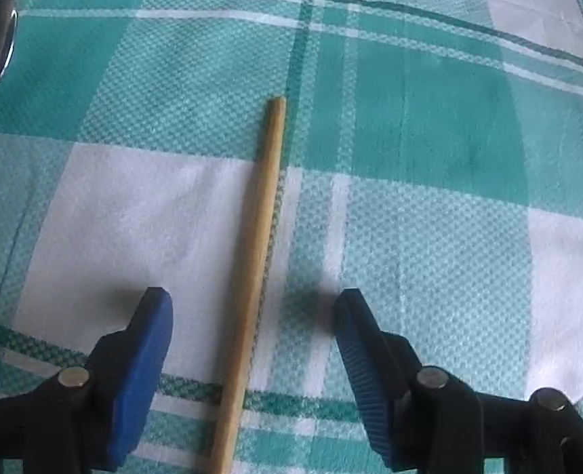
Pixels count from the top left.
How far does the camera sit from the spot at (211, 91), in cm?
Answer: 15.2 cm
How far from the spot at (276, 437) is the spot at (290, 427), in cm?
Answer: 0.5 cm
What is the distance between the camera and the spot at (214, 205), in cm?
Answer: 13.8 cm
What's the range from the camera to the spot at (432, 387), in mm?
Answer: 80 mm
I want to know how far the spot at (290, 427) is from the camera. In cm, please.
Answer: 11.7 cm
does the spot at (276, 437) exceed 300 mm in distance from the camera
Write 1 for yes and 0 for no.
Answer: 0
